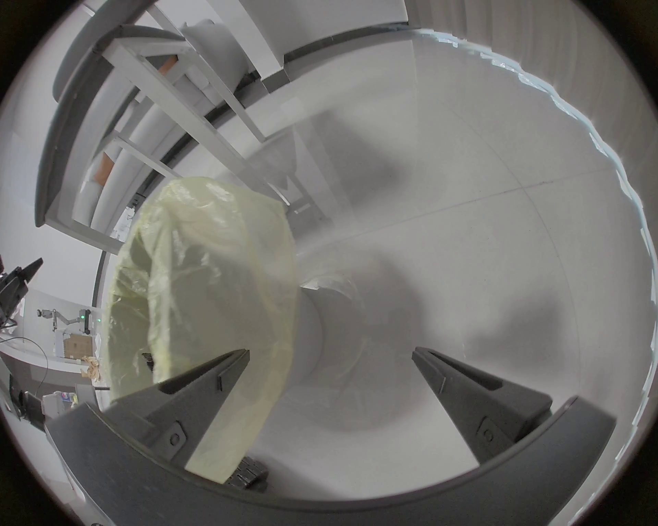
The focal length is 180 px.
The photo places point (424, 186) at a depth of 28.6 cm.
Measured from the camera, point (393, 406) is 20.7 cm away.
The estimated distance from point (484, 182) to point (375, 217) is 22.6 cm.
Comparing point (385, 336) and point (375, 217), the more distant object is point (375, 217).
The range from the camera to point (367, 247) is 29.1 cm.
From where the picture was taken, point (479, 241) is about 22.8 cm away.
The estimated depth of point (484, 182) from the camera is 24.6 cm.
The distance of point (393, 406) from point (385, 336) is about 10.8 cm.
